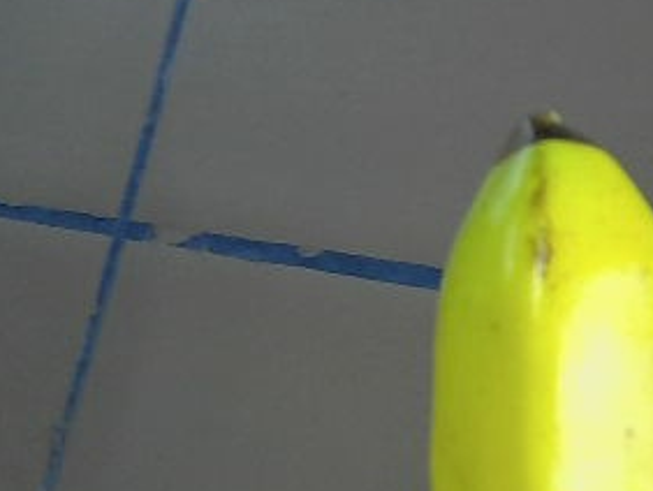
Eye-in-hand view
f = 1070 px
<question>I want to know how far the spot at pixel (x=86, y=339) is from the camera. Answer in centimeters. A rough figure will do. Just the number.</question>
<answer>58</answer>
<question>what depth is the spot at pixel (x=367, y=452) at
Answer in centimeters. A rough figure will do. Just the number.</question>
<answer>45</answer>
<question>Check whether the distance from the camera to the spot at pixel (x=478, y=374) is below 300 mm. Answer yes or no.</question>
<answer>yes</answer>
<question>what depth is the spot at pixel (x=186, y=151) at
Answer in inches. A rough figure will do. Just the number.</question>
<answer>23</answer>
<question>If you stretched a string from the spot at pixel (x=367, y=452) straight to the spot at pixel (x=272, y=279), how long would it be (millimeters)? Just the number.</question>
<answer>104</answer>
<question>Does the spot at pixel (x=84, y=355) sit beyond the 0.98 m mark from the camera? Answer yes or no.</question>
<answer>no</answer>
